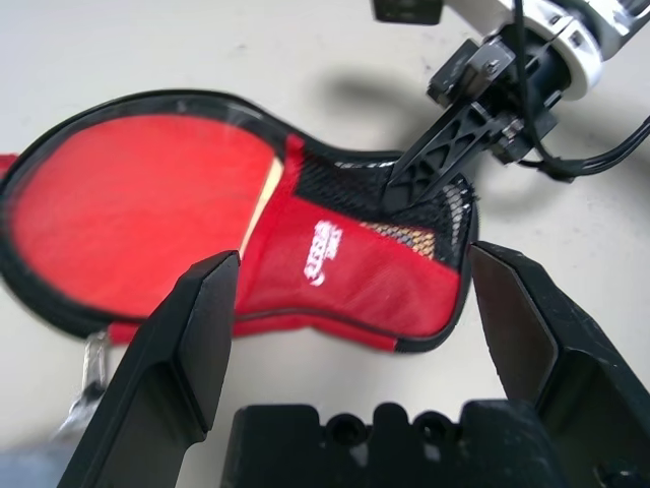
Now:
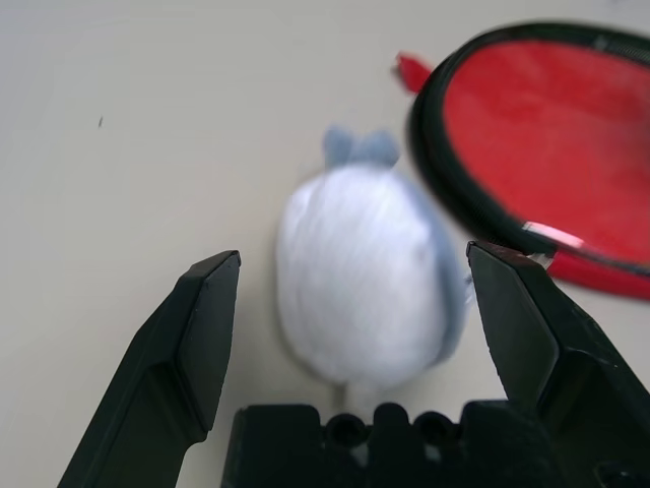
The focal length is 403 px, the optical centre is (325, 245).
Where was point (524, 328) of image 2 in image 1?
on the gripper
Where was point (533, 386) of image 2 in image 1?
on the gripper
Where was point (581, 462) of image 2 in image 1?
on the gripper
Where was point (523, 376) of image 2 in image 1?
on the gripper
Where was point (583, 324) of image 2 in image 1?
on the gripper
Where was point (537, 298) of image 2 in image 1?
on the gripper
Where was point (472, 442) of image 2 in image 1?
on the gripper
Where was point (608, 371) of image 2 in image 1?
on the gripper
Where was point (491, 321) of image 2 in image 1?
on the gripper
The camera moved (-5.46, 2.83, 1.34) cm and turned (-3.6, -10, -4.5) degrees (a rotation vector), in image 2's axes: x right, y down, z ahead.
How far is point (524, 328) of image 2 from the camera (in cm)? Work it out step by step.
In image 1: it moves with the camera, so can't triangulate
Depth ≈ 9.2 cm
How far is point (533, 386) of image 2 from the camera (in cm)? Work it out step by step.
In image 1: it moves with the camera, so can't triangulate
Depth ≈ 8.5 cm
